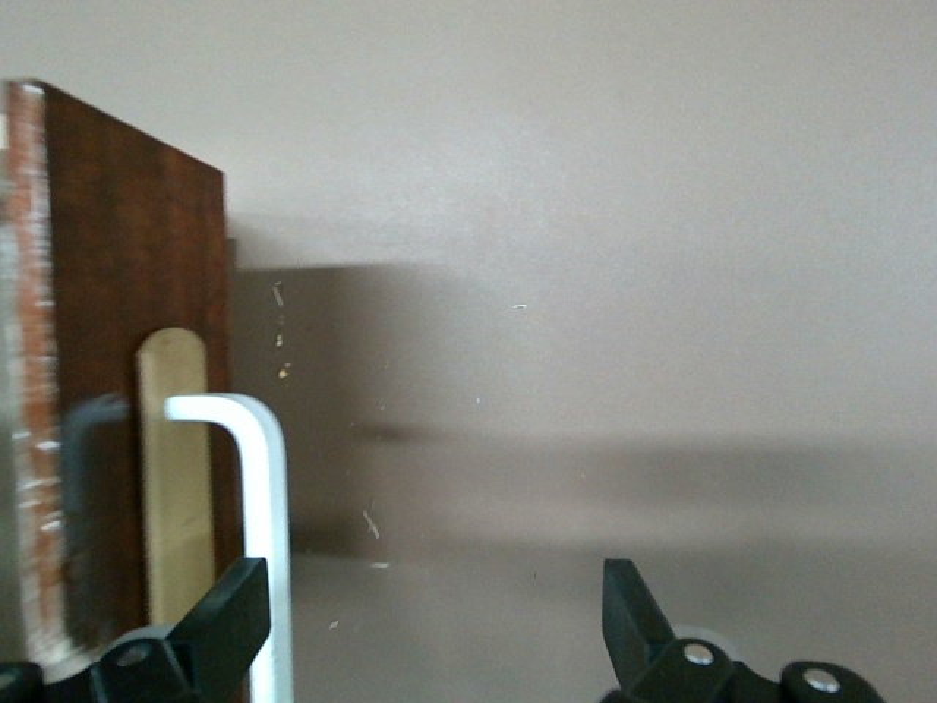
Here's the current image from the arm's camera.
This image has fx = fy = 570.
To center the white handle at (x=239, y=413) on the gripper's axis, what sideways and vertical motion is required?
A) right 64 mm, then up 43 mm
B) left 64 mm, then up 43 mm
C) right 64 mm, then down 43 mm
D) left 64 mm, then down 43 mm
B)
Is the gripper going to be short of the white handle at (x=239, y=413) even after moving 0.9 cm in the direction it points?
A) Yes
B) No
A)
